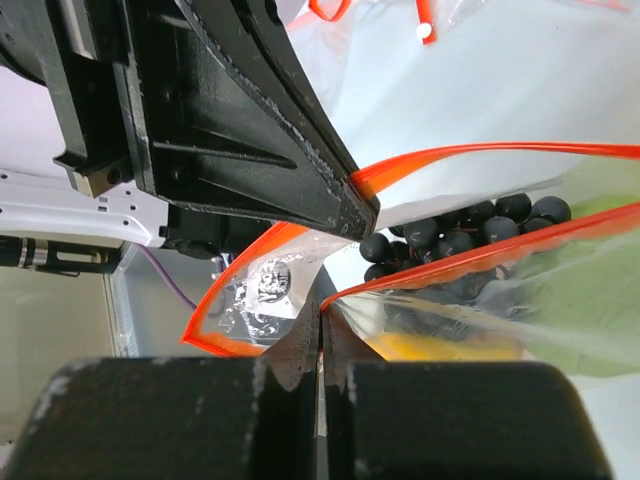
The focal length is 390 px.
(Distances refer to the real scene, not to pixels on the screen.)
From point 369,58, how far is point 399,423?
500 millimetres

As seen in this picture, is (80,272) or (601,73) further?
(80,272)

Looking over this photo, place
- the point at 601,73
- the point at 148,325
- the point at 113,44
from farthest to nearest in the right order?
the point at 148,325, the point at 601,73, the point at 113,44

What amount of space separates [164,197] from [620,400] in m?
0.326

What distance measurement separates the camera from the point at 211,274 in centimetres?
64.0

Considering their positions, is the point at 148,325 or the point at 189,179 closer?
the point at 189,179

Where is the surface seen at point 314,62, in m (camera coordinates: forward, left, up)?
(0.529, 0.030, 0.243)

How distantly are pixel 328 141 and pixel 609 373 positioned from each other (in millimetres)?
277

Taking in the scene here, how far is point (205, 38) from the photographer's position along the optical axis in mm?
112

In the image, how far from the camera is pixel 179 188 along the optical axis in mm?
154

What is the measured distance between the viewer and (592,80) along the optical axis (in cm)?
32.2

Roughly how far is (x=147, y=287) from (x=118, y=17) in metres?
0.734

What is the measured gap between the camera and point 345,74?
1.634ft

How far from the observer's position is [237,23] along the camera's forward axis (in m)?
0.123

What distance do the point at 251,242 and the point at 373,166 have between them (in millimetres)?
419

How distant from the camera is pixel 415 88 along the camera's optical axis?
0.430m

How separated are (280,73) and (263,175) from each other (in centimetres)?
3.6

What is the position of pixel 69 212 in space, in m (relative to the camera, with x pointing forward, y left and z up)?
(0.395, 0.271, 0.033)

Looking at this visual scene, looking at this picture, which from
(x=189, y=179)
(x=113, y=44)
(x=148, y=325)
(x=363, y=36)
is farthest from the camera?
(x=148, y=325)

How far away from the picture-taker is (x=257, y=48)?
12.9 centimetres

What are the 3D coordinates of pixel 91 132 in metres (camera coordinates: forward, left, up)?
(0.129, 0.081, 0.037)

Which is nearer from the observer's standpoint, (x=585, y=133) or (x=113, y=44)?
(x=113, y=44)

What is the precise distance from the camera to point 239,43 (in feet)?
0.401
